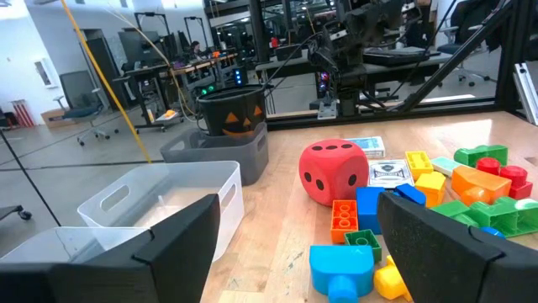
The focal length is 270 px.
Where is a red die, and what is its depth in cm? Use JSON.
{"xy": [334, 172], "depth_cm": 36.1}
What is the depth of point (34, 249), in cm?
30.4
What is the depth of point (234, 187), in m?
0.383
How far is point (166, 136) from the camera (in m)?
3.794
